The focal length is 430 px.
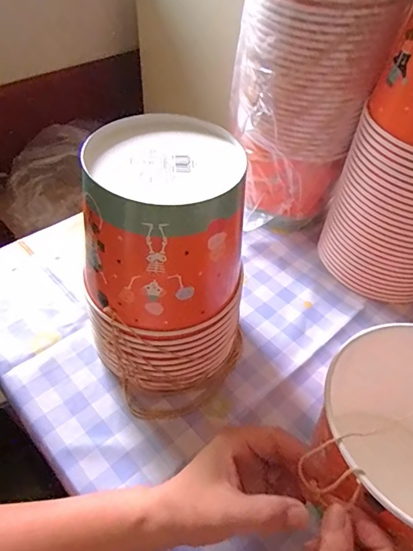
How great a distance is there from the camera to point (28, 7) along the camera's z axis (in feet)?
3.19

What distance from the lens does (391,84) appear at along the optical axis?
17.52 inches

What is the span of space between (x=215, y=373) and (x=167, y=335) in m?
0.10

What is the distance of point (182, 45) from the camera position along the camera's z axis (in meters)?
1.12

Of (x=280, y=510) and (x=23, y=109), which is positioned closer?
(x=280, y=510)

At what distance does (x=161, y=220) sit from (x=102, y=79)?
0.98 m

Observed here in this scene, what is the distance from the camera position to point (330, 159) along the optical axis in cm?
55.5

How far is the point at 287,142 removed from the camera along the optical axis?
53.1 centimetres

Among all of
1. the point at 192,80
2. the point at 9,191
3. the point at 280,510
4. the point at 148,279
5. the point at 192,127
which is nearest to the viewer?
the point at 280,510

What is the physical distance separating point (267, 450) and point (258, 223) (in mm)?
391

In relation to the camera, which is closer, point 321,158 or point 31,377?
point 31,377

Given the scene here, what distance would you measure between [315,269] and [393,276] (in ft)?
0.33

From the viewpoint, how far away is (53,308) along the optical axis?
52.4 centimetres

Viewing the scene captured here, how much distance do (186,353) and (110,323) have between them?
0.08 metres

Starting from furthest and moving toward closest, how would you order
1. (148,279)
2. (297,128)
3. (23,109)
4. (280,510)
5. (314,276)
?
(23,109) > (314,276) > (297,128) > (148,279) > (280,510)

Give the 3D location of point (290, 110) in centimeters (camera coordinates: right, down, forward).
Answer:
(9.7, -19.0, 50.3)

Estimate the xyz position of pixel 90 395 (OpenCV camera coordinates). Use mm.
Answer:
(-123, 127, 448)

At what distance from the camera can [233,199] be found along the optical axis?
0.33m

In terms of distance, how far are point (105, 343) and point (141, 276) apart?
0.10 meters

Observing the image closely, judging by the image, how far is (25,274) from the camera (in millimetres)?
557

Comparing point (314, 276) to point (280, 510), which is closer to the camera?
point (280, 510)

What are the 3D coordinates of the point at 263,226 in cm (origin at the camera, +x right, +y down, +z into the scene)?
(8.5, -7.3, 64.5)

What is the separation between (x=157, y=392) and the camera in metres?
0.45
